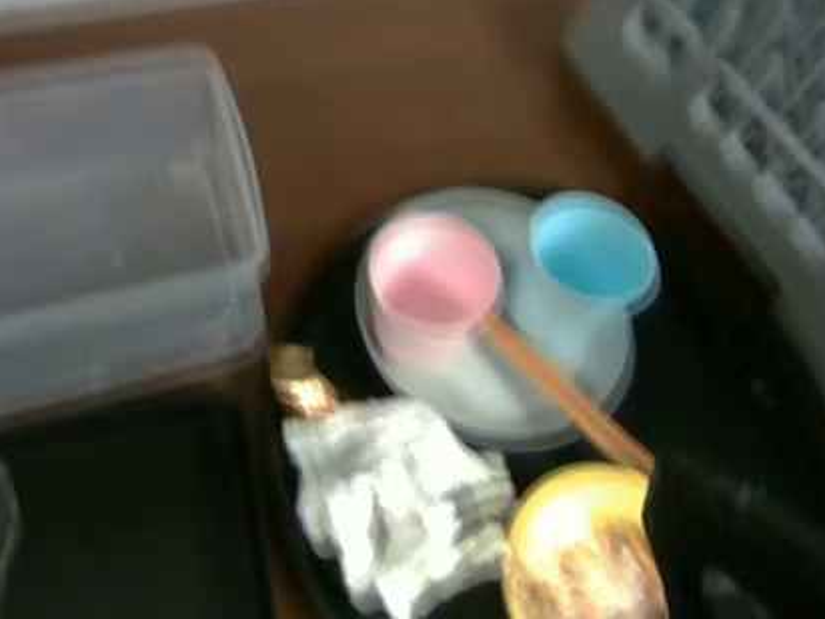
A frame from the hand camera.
> What advance is still needed to bring the fingertips level with the pink cup?
Approximately 293mm
> Lateral offset, tool tip to the pink cup?
Right 62mm
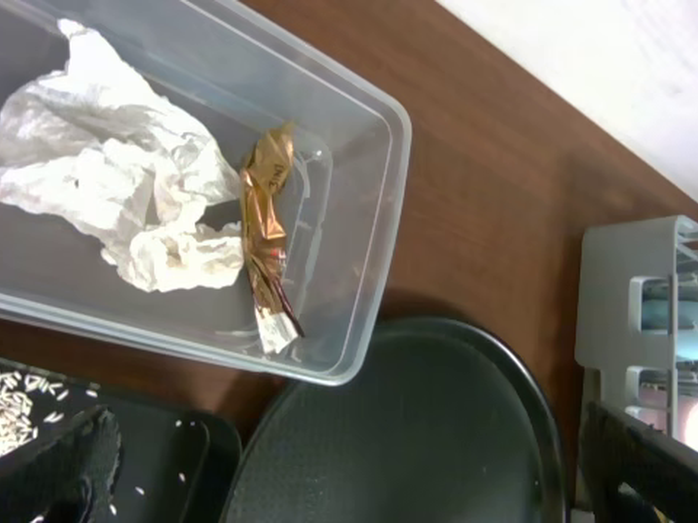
> What advance is still needed to bring the fingertips level with the gold wrapper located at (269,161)?
Approximately 255mm
> Lateral offset, tool tip to the gold wrapper?
Left 58mm
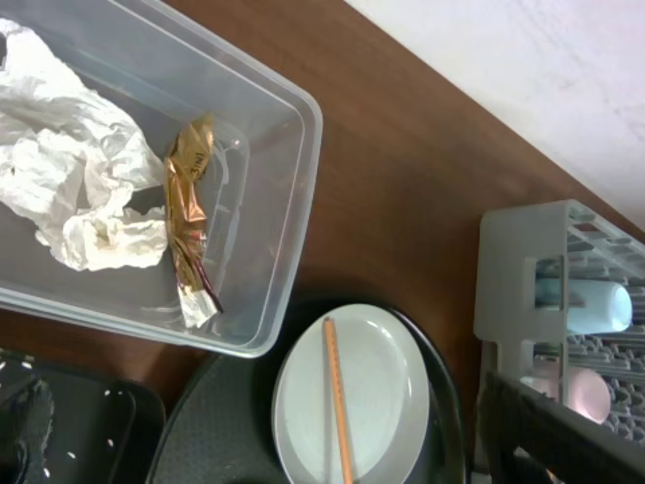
> What advance is still needed to bring the fingertips level with the white tissue located at (32,136)?
Approximately 194mm
> Lateral offset, tool tip to the white tissue located at (32,136)?
Left 143mm
